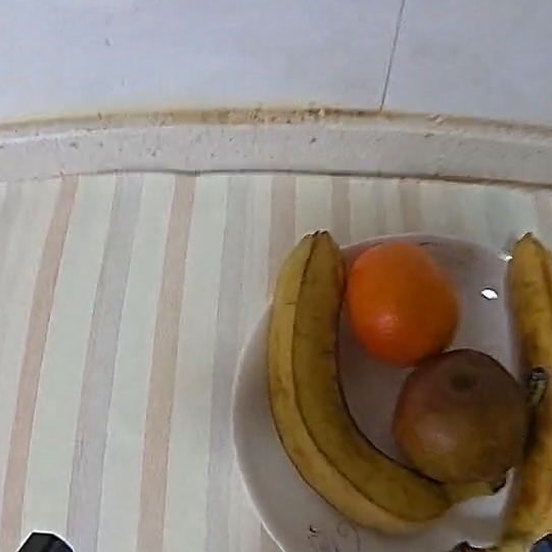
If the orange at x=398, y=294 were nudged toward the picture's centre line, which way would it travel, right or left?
left
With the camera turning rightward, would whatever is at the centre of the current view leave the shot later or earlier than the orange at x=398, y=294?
earlier
